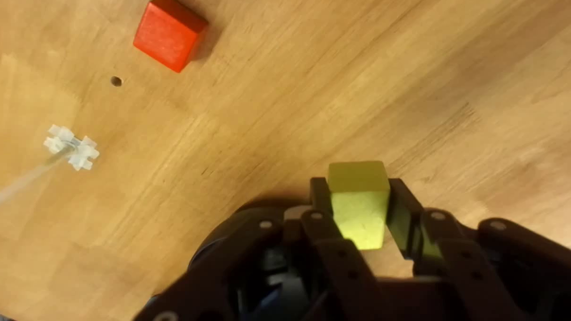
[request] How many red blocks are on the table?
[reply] There is one red block on the table.
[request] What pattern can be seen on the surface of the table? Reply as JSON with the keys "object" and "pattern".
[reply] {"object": "table", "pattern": "wood grain"}
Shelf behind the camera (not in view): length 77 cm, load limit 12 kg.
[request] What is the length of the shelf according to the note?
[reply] According to the note, the shelf is 77 cm long.
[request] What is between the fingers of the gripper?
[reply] A yellow block is between the gripper's fingers.
[request] How far away from the viewer does the orange-red block at 167,35 sit in centimeters? Answer in JSON.
[reply] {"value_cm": 24.4}
[request] I'd like the distance from the camera to the point at 34,220. [centimeters] Answer in JSON.
[reply] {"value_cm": 42.2}
